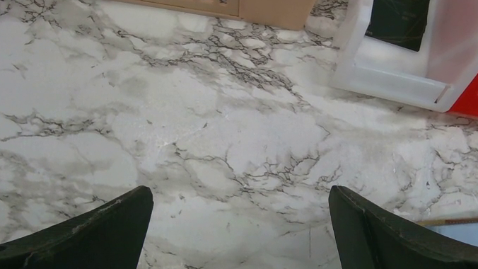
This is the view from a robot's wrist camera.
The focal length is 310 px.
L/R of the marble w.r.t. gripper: Left.
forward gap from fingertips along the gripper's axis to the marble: 6.3 inches.
